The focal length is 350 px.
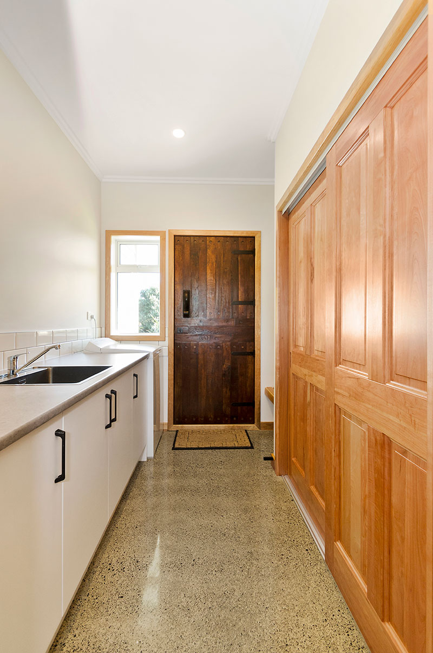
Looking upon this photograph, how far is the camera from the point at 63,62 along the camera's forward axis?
6.58 feet

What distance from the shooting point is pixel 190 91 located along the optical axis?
228cm

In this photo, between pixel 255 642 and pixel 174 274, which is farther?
pixel 174 274

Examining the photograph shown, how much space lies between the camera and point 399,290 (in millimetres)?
1018

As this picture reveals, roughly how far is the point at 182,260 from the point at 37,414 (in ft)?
9.46

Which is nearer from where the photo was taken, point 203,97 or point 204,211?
point 203,97

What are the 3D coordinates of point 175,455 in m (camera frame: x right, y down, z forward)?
(-0.36, 1.13, 3.04)

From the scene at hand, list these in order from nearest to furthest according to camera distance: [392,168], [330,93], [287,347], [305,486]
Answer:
[392,168]
[330,93]
[305,486]
[287,347]

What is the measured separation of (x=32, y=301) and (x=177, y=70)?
169 centimetres

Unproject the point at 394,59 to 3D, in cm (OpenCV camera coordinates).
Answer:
(54, -81, 106)

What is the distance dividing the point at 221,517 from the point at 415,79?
219 cm

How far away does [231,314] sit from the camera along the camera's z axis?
3.73 metres

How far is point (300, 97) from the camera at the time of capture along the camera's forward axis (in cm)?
207

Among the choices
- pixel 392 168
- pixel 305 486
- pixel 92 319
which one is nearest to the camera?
pixel 392 168

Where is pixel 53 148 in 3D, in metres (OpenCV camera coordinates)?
(-1.18, -1.29, 2.52)

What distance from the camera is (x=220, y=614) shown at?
137cm

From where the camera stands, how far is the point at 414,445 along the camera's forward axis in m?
0.94

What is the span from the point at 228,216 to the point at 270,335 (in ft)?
4.49

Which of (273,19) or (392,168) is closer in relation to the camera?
(392,168)

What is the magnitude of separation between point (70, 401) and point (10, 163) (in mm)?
1554

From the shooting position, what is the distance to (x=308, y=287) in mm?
2094

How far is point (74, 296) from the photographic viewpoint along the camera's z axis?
298 centimetres

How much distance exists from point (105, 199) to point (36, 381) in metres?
2.40
